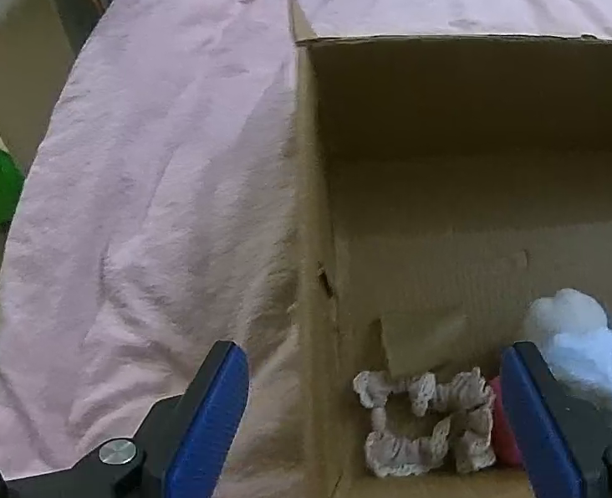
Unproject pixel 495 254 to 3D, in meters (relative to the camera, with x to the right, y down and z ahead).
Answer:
(0.102, 0.004, 0.266)

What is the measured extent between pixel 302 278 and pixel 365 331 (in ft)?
0.342

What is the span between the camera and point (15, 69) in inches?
27.40

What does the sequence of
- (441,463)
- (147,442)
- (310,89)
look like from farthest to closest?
(441,463) → (310,89) → (147,442)

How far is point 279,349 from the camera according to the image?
0.927 feet

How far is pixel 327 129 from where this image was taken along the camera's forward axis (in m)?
0.257

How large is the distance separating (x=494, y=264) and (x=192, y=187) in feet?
0.676

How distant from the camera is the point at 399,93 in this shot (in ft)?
0.745

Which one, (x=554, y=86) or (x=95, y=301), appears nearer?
(x=554, y=86)

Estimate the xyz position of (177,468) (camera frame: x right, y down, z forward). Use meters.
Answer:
(-0.022, 0.037, 0.080)

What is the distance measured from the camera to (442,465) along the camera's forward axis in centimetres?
22.8

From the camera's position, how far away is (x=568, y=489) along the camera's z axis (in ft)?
0.223

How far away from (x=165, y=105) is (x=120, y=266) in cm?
14.4

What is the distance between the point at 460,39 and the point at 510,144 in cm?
10.2

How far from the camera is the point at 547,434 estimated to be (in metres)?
0.081

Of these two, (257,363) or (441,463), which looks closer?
(441,463)

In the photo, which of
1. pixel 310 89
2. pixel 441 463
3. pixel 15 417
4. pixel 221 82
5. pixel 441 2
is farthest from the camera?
pixel 441 2

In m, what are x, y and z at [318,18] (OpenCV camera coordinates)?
(0.008, -0.233, 0.489)

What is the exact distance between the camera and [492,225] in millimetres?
271

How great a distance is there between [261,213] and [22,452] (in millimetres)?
222

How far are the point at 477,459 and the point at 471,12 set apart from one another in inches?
18.29

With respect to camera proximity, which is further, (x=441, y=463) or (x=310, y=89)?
(x=441, y=463)

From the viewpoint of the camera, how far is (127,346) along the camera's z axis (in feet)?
0.960
